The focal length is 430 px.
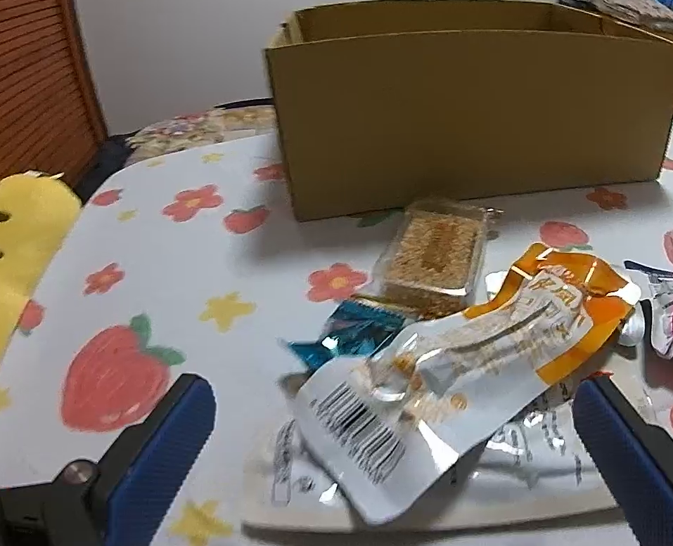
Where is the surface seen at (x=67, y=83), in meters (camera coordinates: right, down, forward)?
(-0.734, -0.480, 0.904)

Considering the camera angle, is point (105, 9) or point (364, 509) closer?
point (364, 509)

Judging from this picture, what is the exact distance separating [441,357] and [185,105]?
221.4cm

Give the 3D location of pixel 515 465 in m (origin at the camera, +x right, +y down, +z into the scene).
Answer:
(0.061, 0.069, 0.131)

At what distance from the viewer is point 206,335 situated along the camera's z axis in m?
0.227

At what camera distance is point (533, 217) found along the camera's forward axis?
0.887 ft

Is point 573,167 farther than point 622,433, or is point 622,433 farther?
point 573,167

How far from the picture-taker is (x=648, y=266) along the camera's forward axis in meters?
0.213

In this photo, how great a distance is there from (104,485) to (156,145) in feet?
3.997

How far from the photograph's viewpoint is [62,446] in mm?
177

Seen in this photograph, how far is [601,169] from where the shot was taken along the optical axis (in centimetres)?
27.8

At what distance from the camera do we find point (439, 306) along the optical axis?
0.677ft

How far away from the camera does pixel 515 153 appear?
0.268 meters

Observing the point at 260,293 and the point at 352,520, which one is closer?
the point at 352,520

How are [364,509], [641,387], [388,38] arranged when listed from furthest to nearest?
[388,38]
[641,387]
[364,509]

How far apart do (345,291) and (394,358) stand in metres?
0.092

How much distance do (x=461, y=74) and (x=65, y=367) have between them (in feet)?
0.966

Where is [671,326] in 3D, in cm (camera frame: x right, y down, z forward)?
(15.6, 2.7, 15.7)

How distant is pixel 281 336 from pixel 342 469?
94mm

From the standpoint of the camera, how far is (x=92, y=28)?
5.417 feet

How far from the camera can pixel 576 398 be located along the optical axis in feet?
0.329

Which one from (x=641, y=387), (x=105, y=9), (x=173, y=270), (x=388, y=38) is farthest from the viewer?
(x=105, y=9)

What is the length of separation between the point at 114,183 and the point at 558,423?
444 mm
